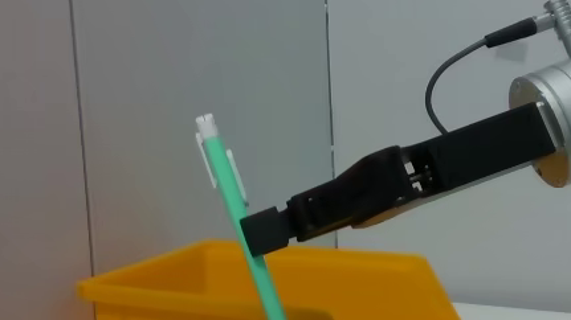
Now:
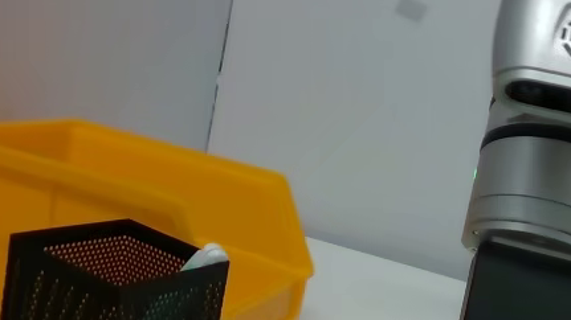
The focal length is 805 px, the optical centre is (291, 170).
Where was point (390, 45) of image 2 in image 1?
[498, 93]
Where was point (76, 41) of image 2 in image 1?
[193, 165]
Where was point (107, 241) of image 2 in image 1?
out of view
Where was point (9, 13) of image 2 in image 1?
[128, 157]
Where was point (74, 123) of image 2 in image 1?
[207, 245]
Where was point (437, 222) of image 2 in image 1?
out of view
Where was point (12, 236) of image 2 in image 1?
out of view
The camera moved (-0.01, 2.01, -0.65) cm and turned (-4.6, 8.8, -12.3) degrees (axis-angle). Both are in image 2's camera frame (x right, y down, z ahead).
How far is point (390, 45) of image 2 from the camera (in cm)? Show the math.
Match in image 1: (498, 93)
Lens distortion: small
Corrected for the turn = (498, 93) rotated by (4.6, -8.8, 12.3) degrees = (390, 63)
Disparity in y = 63 - 45 = 18 px
Pixels from centre = 63 - 170 = -107 px
Depth = (focal length · move down - pixels from centre · move ahead) / disparity = (805 · 2.01 - (-107) · (-0.65)) / 18 = (1618.05 - 69.55) / 18 = 1548.5 / 18 = 86.0 cm
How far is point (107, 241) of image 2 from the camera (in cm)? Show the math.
Match in image 1: out of view, so can't triangulate
Depth ≈ 40.7 cm
